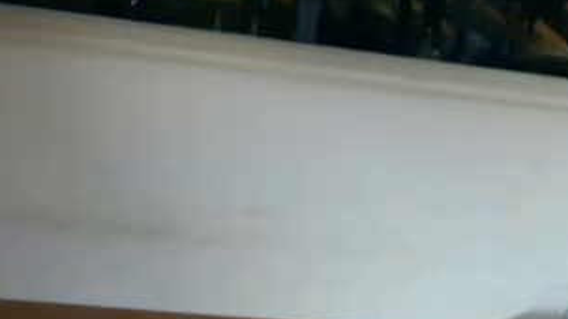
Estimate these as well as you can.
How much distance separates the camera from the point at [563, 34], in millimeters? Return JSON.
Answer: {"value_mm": 727}
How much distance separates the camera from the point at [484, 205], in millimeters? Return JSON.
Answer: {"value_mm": 784}
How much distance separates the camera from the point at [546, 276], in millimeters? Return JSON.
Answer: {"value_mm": 827}
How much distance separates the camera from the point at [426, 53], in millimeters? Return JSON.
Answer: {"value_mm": 752}
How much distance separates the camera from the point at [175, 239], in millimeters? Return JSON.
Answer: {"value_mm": 833}
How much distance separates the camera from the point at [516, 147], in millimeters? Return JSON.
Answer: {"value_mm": 745}
